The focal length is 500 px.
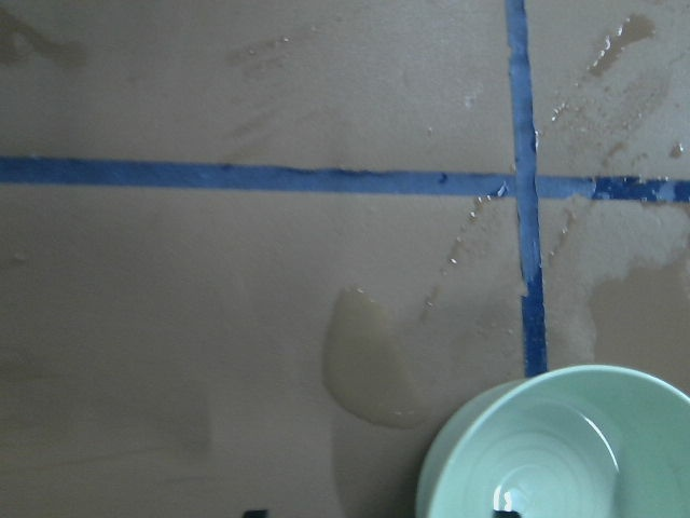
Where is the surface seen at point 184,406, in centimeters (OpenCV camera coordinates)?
(-5.9, 5.3, 18.4)

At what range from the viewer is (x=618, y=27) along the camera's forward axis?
229 millimetres

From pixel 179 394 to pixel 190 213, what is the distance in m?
0.067

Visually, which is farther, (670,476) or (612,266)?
(612,266)

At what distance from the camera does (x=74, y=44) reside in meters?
0.188

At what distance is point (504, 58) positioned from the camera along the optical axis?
0.218 m

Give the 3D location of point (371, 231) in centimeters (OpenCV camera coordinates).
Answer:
(1.0, -1.2, 20.1)

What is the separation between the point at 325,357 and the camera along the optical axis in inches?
7.65

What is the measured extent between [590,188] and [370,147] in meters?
0.099

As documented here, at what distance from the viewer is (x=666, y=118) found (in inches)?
9.03

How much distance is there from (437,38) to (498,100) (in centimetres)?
3.7

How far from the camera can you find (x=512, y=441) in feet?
0.646

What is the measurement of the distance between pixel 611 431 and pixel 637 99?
0.146 metres

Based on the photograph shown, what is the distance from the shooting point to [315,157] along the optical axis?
0.200 metres

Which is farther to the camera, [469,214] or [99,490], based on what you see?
[469,214]

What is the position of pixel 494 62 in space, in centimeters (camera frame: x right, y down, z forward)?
(6.4, -8.6, 21.7)

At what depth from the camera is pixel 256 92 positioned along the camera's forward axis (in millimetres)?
198

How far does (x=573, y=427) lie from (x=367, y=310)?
9.5 cm

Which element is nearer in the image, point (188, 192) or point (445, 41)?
point (188, 192)

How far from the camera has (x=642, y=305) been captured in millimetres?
219

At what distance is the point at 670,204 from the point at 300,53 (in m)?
0.176
